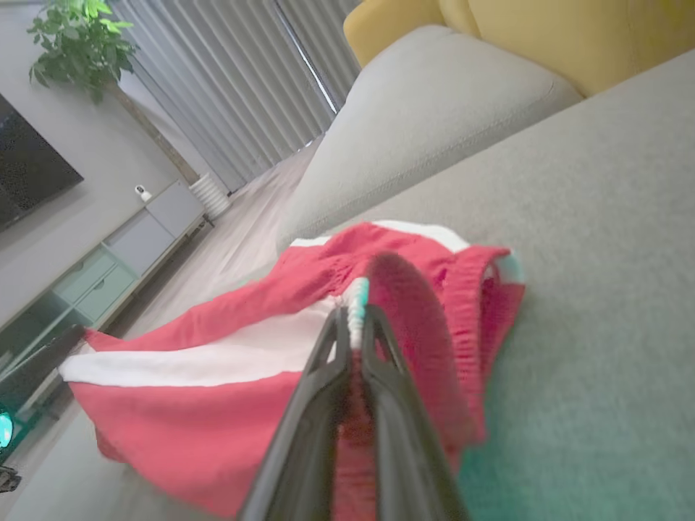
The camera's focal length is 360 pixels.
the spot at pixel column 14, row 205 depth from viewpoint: 85.4 inches.
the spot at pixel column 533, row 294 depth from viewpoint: 6.7 inches.
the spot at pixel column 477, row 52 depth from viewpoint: 32.3 inches.
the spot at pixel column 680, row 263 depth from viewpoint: 5.5 inches.
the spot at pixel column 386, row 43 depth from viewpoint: 96.9 inches.
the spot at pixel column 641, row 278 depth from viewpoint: 5.7 inches.
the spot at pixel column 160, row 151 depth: 138.1 inches.
